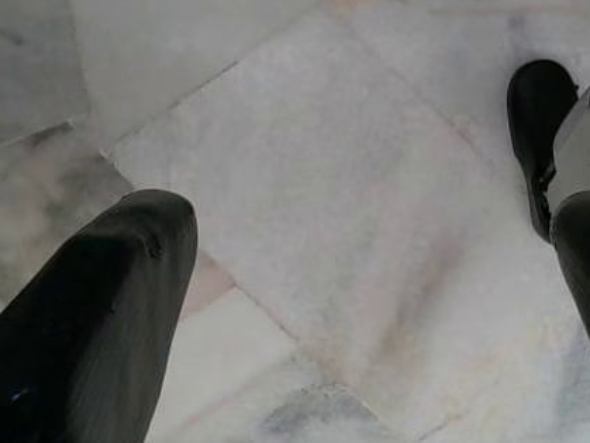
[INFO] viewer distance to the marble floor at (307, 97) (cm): 61.6
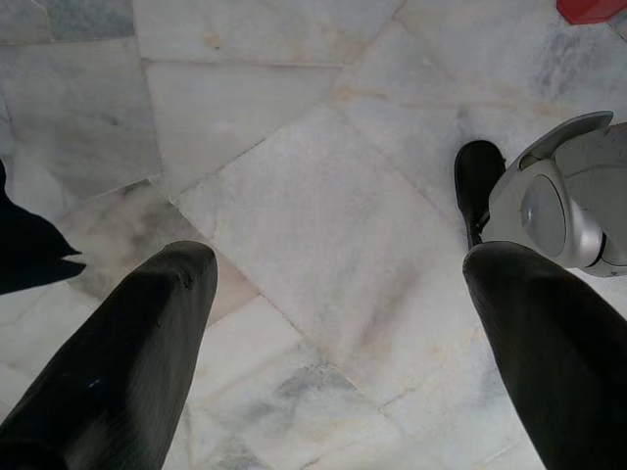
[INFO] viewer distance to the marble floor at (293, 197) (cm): 63.9
